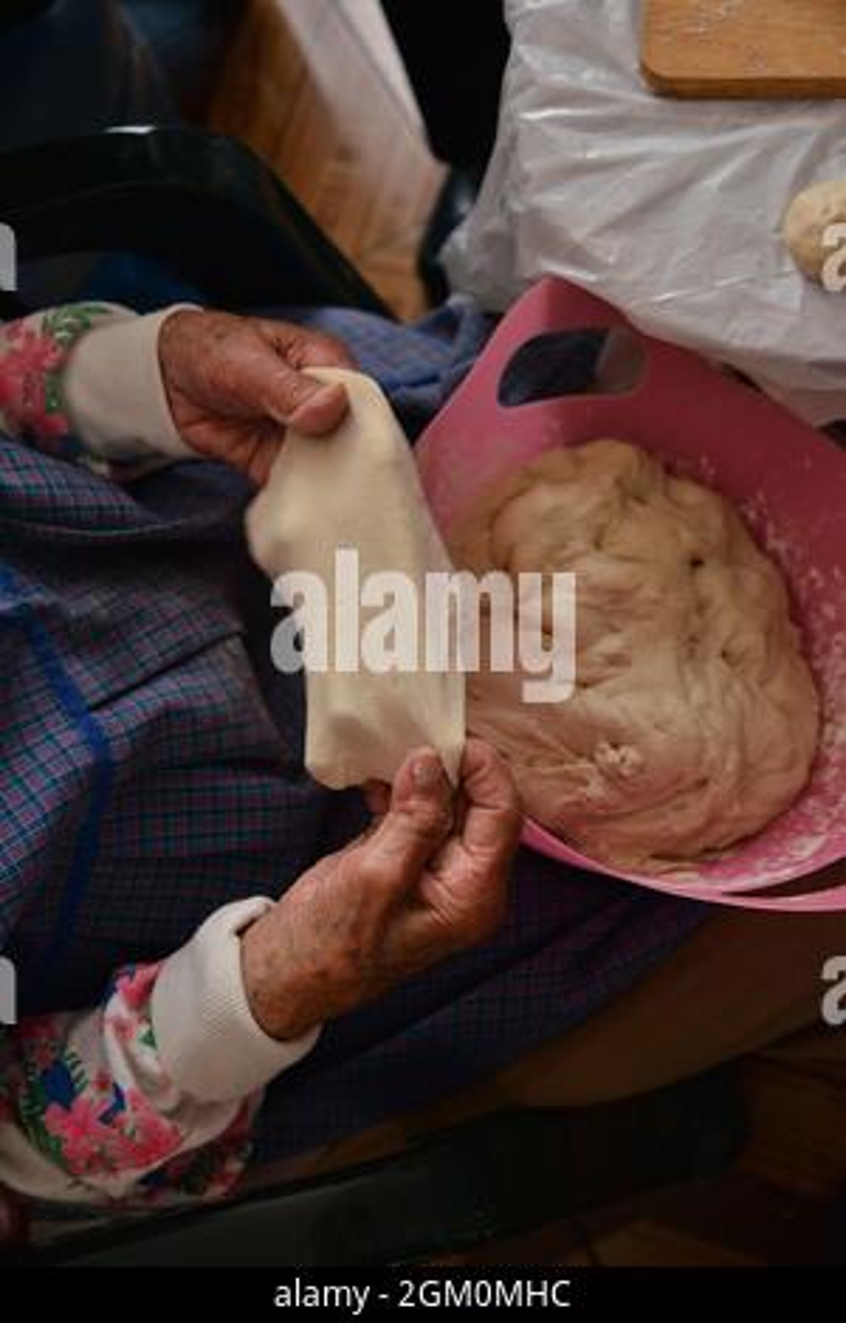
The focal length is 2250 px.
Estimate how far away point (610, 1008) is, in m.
1.151
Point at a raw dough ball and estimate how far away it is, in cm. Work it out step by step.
Location: (644, 661)
Edges: (576, 452), (706, 847)
Apparent size = √((706 - 576)² + (847 - 452)²) = 416 px
True size ≈ 21.0 cm
Distance = focal length × true size / apparent size = 2250 × 21.0 / 416 = 113.6 cm
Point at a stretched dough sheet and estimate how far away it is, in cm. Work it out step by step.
Location: (384, 540)
Edges: (328, 370), (387, 779)
Apparent size = √((387 - 328)² + (779 - 370)²) = 413 px
True size ≈ 18.5 cm
Distance = focal length × true size / apparent size = 2250 × 18.5 / 413 = 100.8 cm
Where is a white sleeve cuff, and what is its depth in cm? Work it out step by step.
Location: (215, 1016)
Edges: (207, 921), (227, 1101)
Apparent size = √((227 - 207)² + (1101 - 921)²) = 181 px
True size ≈ 8.2 cm
Distance = focal length × true size / apparent size = 2250 × 8.2 / 181 = 101.9 cm
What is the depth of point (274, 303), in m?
1.230
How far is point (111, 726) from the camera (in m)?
1.053
